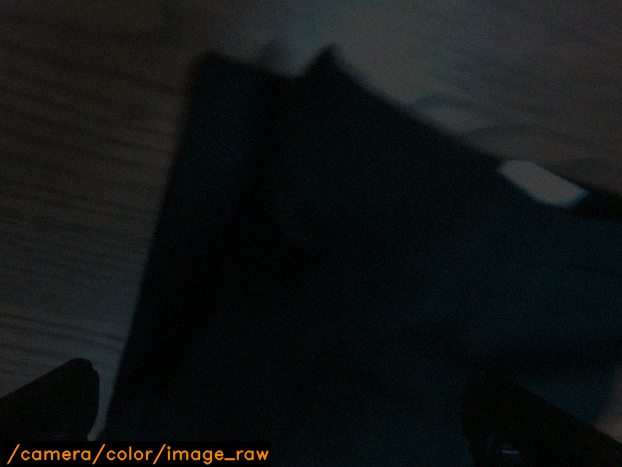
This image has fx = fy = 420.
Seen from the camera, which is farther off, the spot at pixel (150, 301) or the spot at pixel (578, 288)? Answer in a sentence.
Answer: Between the spot at pixel (150, 301) and the spot at pixel (578, 288), the more distant from the lens is the spot at pixel (578, 288).
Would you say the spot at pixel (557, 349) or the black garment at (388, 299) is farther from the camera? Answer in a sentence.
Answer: Between the spot at pixel (557, 349) and the black garment at (388, 299), the object deeper in the scene is the spot at pixel (557, 349).
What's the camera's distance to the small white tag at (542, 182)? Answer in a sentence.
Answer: Relative to the camera, the small white tag at (542, 182) sits at a depth of 182mm.
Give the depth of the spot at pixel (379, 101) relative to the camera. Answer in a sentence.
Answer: From the viewpoint of this photo, the spot at pixel (379, 101) is 158mm away.
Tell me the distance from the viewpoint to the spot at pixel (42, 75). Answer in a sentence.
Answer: The range from the camera to the spot at pixel (42, 75) is 136mm.
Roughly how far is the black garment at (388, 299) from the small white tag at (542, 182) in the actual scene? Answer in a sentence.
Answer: Taking depth into account, the black garment at (388, 299) and the small white tag at (542, 182) are 81mm apart.
